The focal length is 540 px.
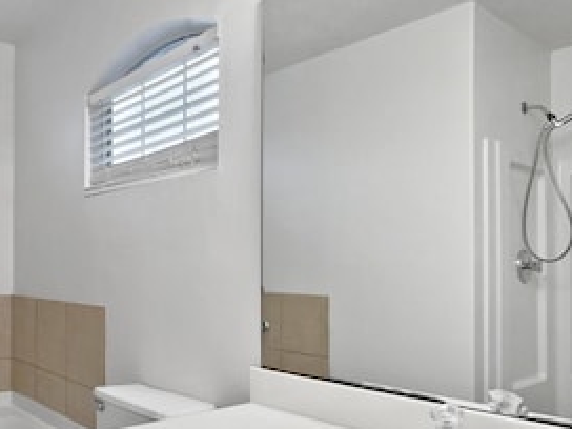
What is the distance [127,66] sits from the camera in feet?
7.31

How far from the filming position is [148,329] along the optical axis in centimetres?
195

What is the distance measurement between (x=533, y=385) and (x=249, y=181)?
2.85ft

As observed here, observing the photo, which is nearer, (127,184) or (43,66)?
(127,184)

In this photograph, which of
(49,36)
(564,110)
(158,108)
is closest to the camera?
(564,110)

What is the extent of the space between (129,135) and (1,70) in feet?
4.18

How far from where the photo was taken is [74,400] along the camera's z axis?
231 centimetres

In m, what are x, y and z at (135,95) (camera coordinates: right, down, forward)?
(-0.63, -0.48, 2.16)

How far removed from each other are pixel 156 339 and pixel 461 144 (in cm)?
121

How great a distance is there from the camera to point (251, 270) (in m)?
1.62

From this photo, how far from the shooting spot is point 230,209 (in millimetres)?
1697

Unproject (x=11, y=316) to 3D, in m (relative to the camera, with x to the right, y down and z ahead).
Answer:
(-1.55, 0.58, 2.79)

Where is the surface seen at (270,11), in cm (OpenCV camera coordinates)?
(-7, -58, 160)

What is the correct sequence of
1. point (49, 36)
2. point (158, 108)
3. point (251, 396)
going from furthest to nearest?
point (49, 36), point (158, 108), point (251, 396)

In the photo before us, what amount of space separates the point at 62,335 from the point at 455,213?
75.4 inches

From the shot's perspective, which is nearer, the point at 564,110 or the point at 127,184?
the point at 564,110

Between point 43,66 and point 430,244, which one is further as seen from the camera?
point 43,66

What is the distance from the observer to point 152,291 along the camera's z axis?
1944 mm

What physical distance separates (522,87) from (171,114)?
3.96 feet

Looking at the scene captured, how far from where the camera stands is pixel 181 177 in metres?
1.86

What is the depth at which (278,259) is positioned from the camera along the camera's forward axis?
1547mm

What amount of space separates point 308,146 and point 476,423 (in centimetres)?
76

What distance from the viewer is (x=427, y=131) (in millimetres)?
1309
